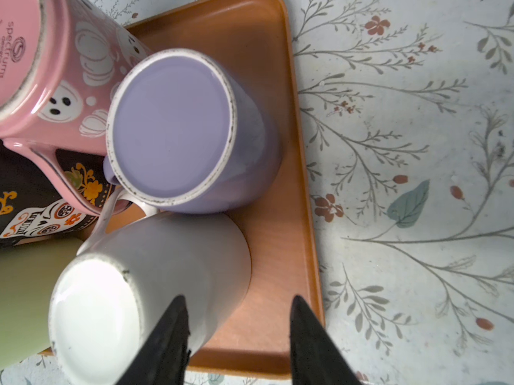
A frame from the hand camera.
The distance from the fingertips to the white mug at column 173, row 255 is 4.7 cm.
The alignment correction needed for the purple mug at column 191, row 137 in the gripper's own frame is 2.1 cm left and 4.1 cm up.
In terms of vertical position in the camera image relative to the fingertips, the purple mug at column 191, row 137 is further up.
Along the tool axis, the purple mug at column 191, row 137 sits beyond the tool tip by 5.4 cm.
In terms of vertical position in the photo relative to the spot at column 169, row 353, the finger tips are further up.
